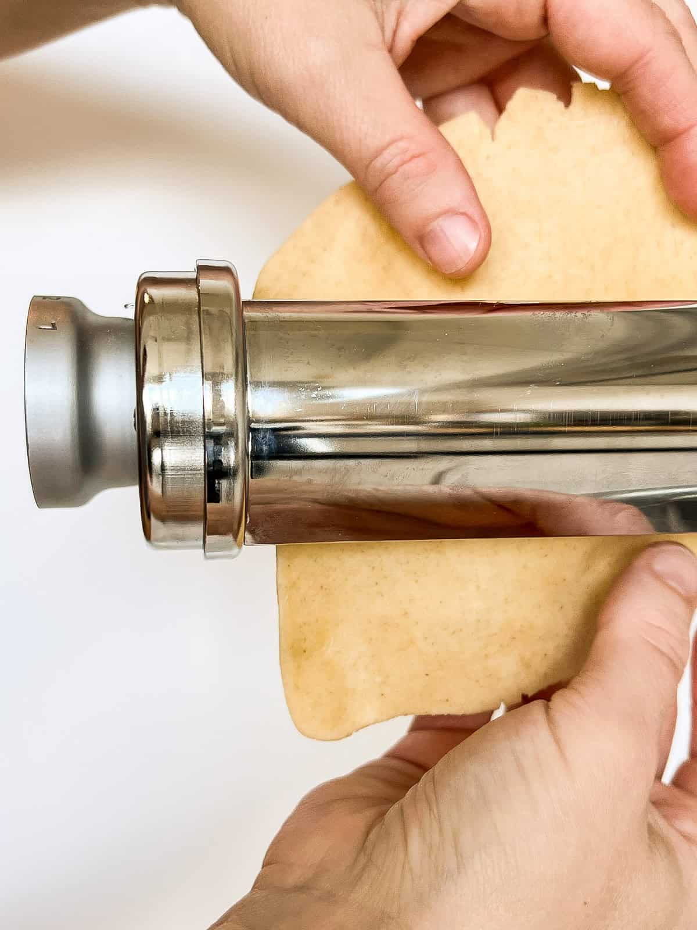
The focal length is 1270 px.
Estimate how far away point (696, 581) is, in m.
0.365
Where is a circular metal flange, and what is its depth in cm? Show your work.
Position in the image: (224, 407)
Edge pixels: (218, 261), (227, 554)
Span in the image = sqrt((227 - 218)^2 + (554 - 261)^2) = 293 px
Real span: about 7.0 cm
Depth = focal length * real span / span in the image = 1270 * 7.0 / 293 = 30.3 cm
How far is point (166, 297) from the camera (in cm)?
30.4
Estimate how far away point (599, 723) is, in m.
0.336
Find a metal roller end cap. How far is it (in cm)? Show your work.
Position in the image: (78, 401)
Edge pixels: (74, 299), (82, 503)
Span in the image = sqrt((82 - 74)^2 + (503 - 299)^2) = 204 px
Real span: about 4.9 cm
Depth = focal length * real span / span in the image = 1270 * 4.9 / 204 = 30.5 cm
